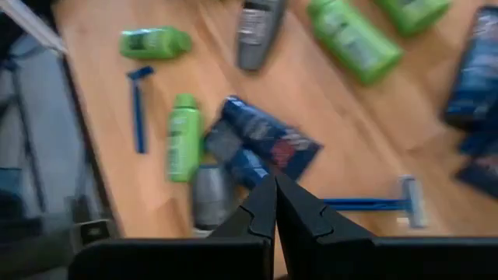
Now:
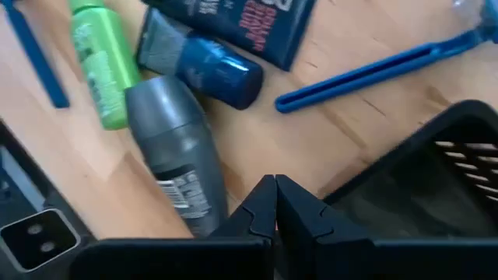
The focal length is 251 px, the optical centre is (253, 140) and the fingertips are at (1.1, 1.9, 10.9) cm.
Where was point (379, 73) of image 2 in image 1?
[345, 206]
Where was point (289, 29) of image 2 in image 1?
[300, 161]
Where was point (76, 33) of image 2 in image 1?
[173, 120]
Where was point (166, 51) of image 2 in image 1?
[224, 148]
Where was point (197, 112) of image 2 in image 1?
[231, 194]
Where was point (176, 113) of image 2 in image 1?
[219, 193]
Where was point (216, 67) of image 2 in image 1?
[251, 173]
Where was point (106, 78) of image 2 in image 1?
[182, 152]
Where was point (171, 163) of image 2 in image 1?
[208, 221]
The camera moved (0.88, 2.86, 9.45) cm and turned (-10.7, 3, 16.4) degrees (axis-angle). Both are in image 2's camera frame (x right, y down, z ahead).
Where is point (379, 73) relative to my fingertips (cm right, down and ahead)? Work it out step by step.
In image 1: (345, 206)
Lens distortion: small
With the camera's turn undone = (345, 206) rotated by (10.7, -3, -16.4) degrees = (336, 132)
Parallax in y = 132 − 73 = 59 px
Pixels from centre = 132 − 140 = -8 px
Depth = (focal length × move down − pixels from centre × move ahead) ÷ parallax = (251 × 2.86 − (-8) × 9.45) ÷ 59 = (717.86 − (-75.6)) ÷ 59 = 793.46 ÷ 59 = 13.4 cm
Right of the camera = (x − centre x) × depth ÷ focal length = (379 − 253) × 13.4 ÷ 251 = 6.7 cm
Down from the camera = (y − centre y) × depth ÷ focal length = (73 − 140) × 13.4 ÷ 251 = -3.6 cm
From the fingertips = (right, down, depth) − fingertips = (6.7, -3.6, 13.4) − (1.1, 1.9, 10.9) = (5.6, -5.5, 2.5) cm
Between the fingers? no
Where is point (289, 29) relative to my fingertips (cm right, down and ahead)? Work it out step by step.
In image 1: (300, 161)
Lens distortion: small
With the camera's turn undone = (300, 161) rotated by (10.7, -3, -16.4) degrees = (284, 102)
Parallax in y = 102 − 29 = 73 px
Pixels from centre = 102 − 140 = -38 px
Depth = (focal length × move down − pixels from centre × move ahead) ÷ parallax = (251 × 2.86 − (-38) × 9.45) ÷ 73 = (717.86 − (-359.1)) ÷ 73 = 1076.96 ÷ 73 = 14.8 cm
Right of the camera = (x − centre x) × depth ÷ focal length = (289 − 253) × 14.8 ÷ 251 = 2.1 cm
Down from the camera = (y − centre y) × depth ÷ focal length = (29 − 140) × 14.8 ÷ 251 = -6.5 cm
From the fingertips = (right, down, depth) − fingertips = (2.1, -6.5, 14.8) − (1.1, 1.9, 10.9) = (1.0, -8.4, 3.9) cm
Between the fingers? no
